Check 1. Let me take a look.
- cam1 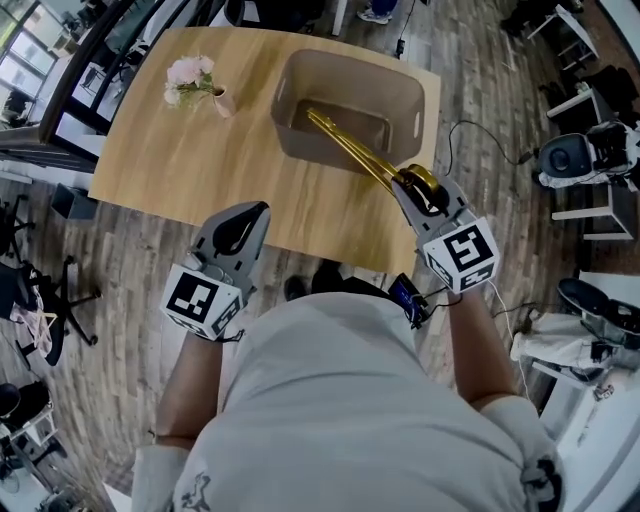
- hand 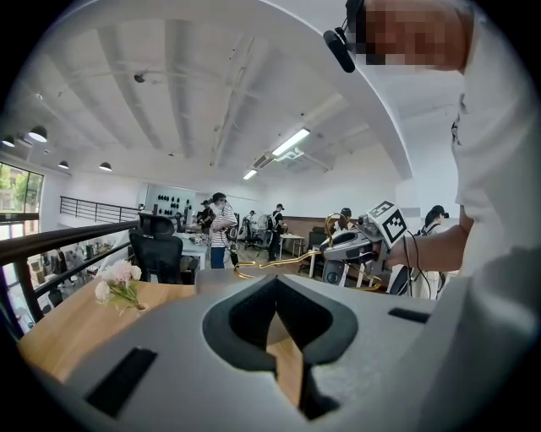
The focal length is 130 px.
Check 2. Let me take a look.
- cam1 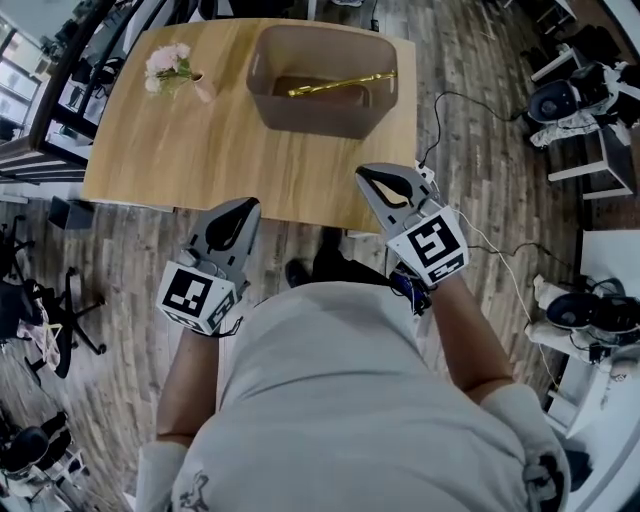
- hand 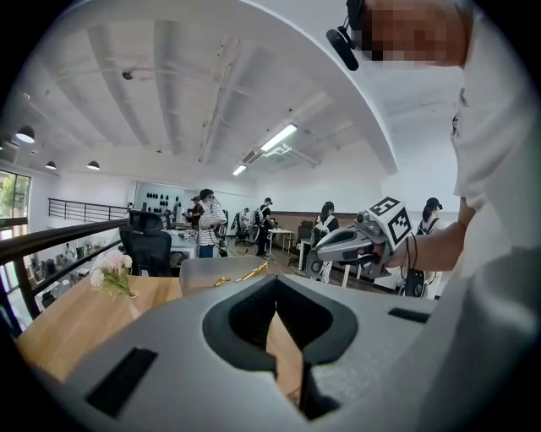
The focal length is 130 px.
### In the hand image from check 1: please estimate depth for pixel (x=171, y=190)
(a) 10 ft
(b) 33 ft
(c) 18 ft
c

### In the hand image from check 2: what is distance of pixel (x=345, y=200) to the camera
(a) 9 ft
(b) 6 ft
a

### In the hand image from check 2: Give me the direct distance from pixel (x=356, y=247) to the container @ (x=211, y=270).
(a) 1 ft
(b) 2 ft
b

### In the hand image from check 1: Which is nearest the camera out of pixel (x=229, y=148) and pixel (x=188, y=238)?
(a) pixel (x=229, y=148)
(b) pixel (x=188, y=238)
b

